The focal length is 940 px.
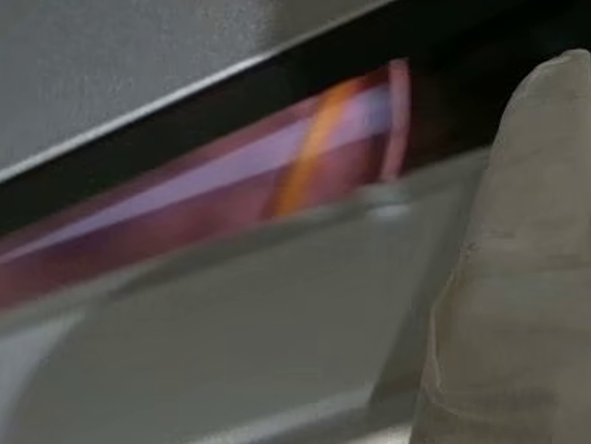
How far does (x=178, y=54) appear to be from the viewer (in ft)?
0.54

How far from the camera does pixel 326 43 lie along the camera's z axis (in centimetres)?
15.8

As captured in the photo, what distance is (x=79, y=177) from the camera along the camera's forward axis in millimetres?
178

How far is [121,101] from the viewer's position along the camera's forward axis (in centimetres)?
16.6

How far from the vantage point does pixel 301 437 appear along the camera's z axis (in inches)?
4.99

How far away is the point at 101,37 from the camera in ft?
0.56

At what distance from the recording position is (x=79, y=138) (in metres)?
0.17

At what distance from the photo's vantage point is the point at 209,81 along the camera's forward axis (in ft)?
0.53
